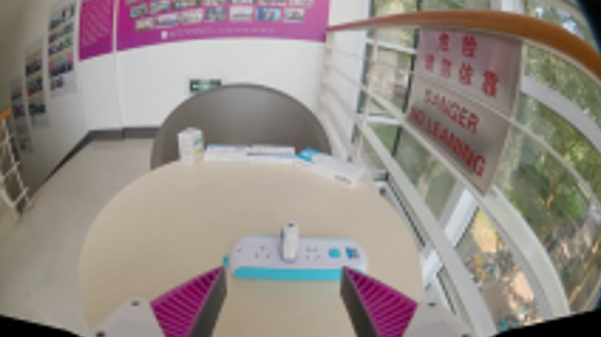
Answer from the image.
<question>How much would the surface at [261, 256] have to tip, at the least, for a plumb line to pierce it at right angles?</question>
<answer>1 degree</answer>
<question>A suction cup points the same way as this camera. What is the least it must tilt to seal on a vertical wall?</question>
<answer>29 degrees</answer>
